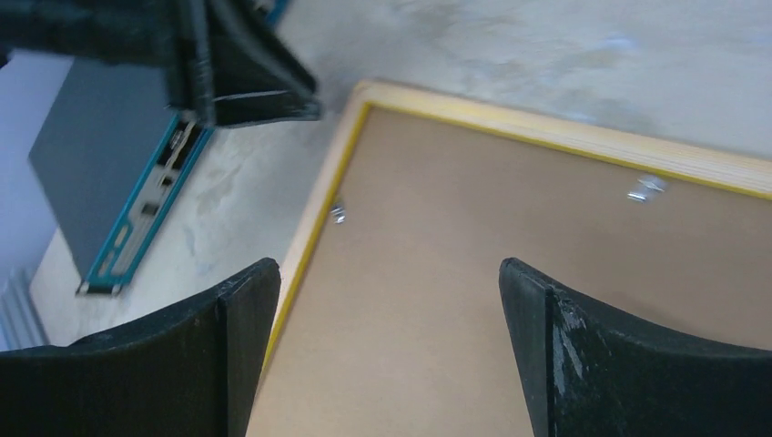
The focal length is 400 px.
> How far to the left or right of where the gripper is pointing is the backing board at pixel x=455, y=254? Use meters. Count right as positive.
+0.041
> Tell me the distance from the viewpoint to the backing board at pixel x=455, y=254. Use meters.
0.252
